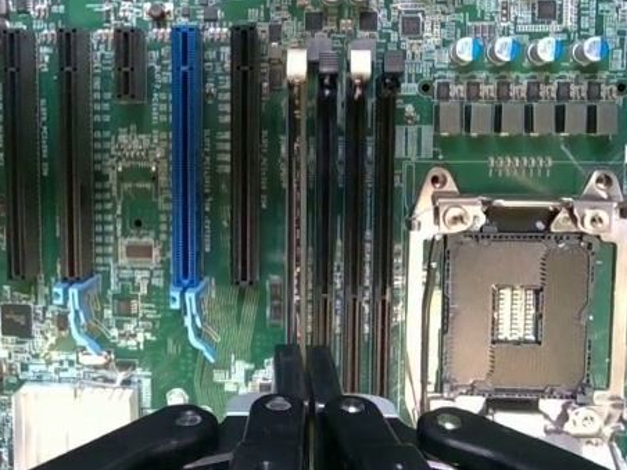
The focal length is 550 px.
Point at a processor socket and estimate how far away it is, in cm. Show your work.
Position in the image: (511, 302)
Edge pixels: (517, 394), (520, 235)
Apparent size = √((520 - 517)² + (394 - 235)²) = 159 px
True size ≈ 5.7 cm
Distance = focal length × true size / apparent size = 550 × 5.7 / 159 = 19.7 cm
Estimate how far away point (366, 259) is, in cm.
19.4
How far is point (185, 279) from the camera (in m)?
0.191
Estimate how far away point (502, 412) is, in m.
0.190
